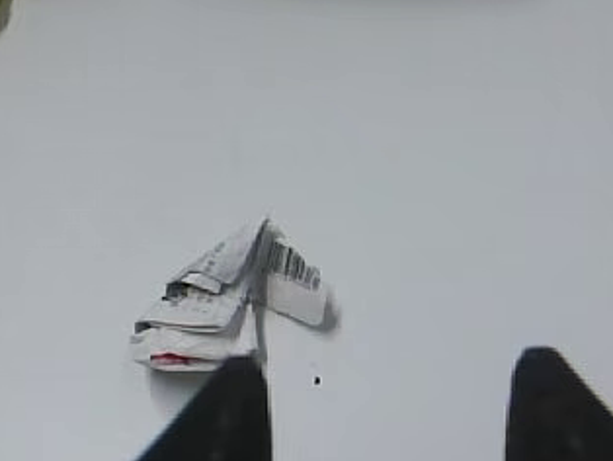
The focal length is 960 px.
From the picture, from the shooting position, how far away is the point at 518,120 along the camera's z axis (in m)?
0.439

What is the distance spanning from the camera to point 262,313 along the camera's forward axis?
38.4 cm

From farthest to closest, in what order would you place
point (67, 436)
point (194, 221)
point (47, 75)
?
point (47, 75) > point (194, 221) > point (67, 436)

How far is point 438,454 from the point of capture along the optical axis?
343mm

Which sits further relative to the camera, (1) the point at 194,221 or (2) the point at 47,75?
(2) the point at 47,75

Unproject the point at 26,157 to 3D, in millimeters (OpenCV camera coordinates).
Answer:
(-122, -32, 438)

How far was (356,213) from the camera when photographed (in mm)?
411

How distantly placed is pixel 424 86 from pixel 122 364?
0.628ft

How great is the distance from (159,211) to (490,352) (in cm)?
15.3

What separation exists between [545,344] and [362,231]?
9.1 cm

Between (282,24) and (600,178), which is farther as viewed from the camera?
(282,24)

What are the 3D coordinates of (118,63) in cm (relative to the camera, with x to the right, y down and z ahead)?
(-8.9, -8.0, 47.1)

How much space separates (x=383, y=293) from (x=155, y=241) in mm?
98

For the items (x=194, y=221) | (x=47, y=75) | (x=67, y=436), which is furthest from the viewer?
(x=47, y=75)

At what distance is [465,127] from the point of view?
43.7 cm

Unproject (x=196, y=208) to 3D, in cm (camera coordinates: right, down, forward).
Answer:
(-4.7, -1.0, 41.6)

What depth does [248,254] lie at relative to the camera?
1.210 ft

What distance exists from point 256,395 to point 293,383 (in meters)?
0.260

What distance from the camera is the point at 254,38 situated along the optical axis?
479 mm

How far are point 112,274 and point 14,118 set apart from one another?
0.103 meters

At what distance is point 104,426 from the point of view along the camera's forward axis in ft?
1.174

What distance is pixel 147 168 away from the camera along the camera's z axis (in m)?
0.431
